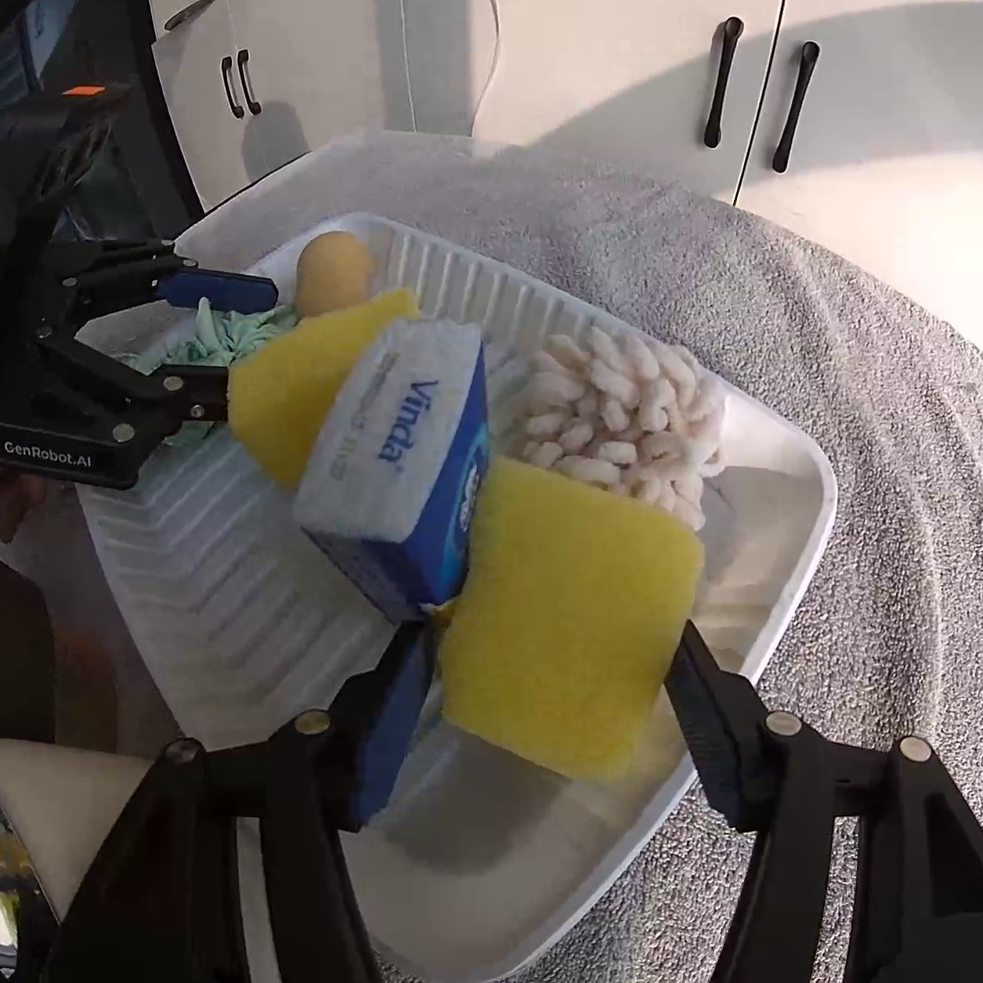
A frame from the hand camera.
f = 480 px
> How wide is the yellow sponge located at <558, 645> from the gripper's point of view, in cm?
Approx. 5.0 cm.
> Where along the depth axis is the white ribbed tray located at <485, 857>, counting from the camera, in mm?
Approx. 108 mm.
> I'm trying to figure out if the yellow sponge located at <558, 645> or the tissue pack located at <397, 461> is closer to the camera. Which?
The tissue pack.
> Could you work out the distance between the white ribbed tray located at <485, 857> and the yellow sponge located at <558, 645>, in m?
Approx. 0.071 m.
